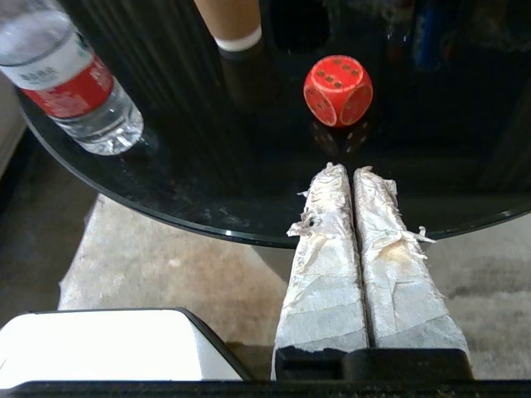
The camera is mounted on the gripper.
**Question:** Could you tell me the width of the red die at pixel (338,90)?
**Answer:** ~6.5 centimetres

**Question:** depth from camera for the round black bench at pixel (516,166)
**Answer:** ~31.8 centimetres

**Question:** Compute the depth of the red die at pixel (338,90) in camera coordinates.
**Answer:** ~31.5 centimetres

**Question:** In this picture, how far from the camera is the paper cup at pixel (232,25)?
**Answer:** ~39.8 centimetres

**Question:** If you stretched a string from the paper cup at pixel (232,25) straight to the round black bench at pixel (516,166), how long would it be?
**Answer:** ~33.5 centimetres

